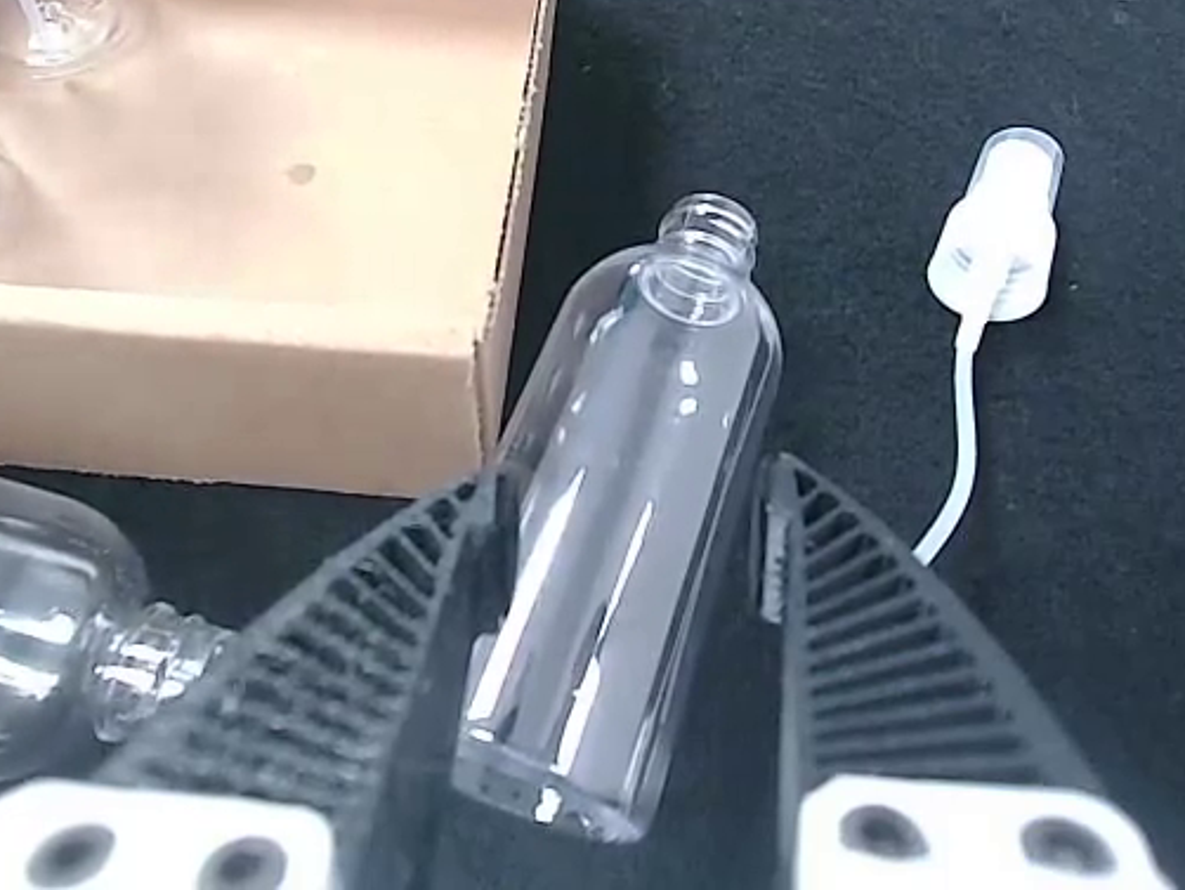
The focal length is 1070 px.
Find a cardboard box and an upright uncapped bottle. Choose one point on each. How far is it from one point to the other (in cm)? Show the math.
Cardboard box: pixel (206, 385), depth: about 16.2 cm
Upright uncapped bottle: pixel (669, 345), depth: about 18.0 cm
Offset across the image: about 7.1 cm
Depth offset = 18.0 - 16.2 = 1.8 cm
Total distance = sqrt(offset across the image^2 + depth offset^2) = sqrt(7.1^2 + 1.8^2) = 7.3 cm
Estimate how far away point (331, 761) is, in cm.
8.9
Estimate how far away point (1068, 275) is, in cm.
23.4
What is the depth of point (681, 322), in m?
0.183
